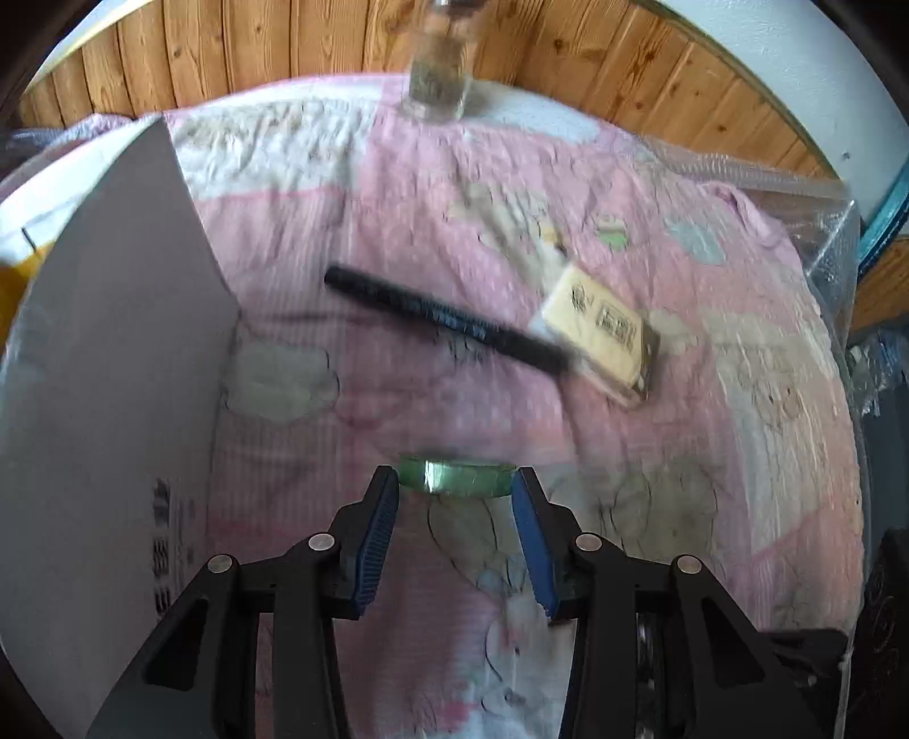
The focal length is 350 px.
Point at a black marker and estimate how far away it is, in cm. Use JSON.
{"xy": [448, 320], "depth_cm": 17.3}
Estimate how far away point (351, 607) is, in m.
0.07
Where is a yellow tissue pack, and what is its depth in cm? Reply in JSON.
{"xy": [601, 336], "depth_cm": 16.9}
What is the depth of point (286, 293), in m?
0.17
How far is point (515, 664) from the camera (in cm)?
12.2
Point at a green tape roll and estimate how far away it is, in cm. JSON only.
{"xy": [457, 481], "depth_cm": 13.9}
